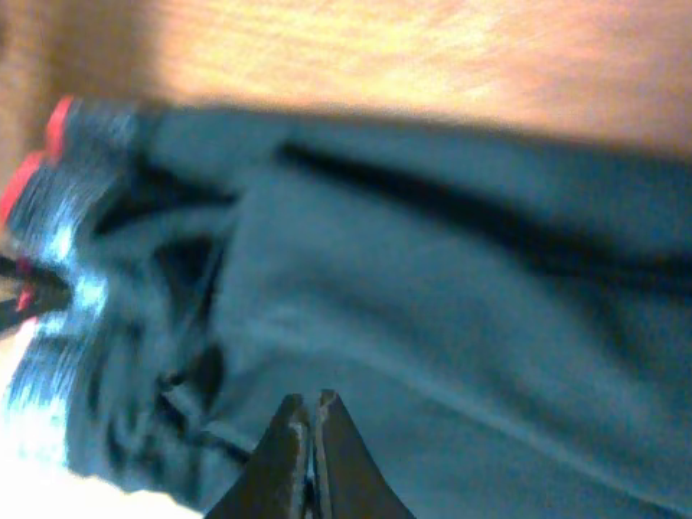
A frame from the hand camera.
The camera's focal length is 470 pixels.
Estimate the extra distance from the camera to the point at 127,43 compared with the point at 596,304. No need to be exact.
79mm
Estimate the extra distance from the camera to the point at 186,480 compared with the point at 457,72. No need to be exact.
44mm
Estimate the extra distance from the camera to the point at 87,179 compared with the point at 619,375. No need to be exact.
69mm
